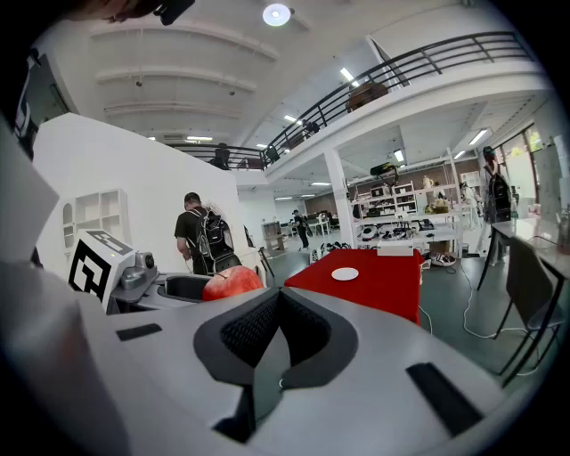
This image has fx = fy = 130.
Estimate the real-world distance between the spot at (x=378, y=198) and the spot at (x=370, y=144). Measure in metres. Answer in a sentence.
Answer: I'd say 1.86 metres.
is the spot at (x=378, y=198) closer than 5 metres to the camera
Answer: Yes
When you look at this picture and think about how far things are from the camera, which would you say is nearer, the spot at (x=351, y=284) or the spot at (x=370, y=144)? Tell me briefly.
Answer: Should be the spot at (x=351, y=284).
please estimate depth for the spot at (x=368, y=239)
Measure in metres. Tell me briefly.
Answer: Maybe 2.49 metres.
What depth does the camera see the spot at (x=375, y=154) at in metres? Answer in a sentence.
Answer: The camera is 3.49 metres from the spot at (x=375, y=154).
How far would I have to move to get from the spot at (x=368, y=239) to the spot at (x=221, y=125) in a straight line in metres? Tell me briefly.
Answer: Roughly 7.12 metres in a straight line.
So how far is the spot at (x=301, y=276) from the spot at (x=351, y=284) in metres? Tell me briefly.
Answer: Around 0.33 metres, point to point.
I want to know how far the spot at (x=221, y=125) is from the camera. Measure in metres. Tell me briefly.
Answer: Maybe 5.01 metres.
